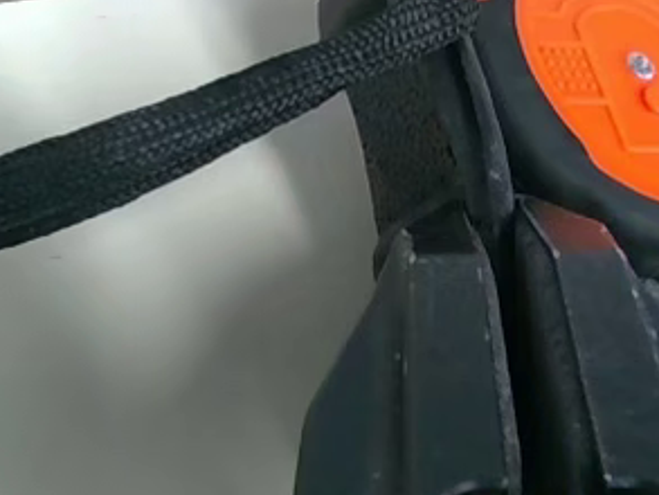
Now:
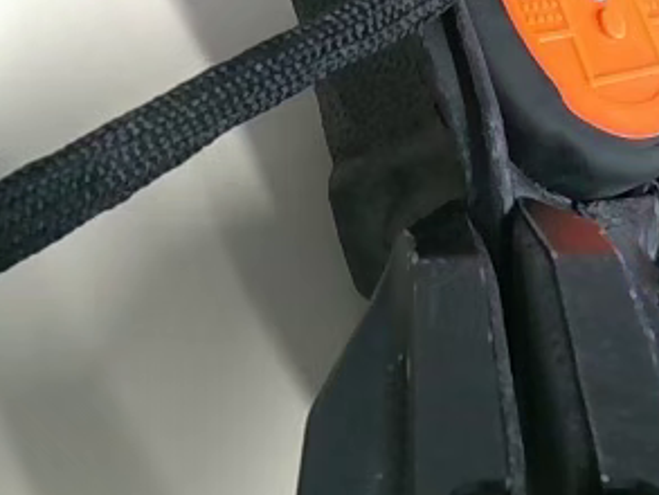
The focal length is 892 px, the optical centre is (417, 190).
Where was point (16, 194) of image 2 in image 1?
on the gripper
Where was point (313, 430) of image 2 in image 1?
on the gripper
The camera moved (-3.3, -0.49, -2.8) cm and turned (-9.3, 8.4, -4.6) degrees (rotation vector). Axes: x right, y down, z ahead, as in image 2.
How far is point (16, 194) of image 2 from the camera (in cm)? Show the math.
In image 1: it moves with the camera, so can't triangulate
Estimated depth: about 6.9 cm
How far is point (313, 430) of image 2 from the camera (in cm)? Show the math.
In image 1: it moves with the camera, so can't triangulate
Estimated depth: about 6.5 cm
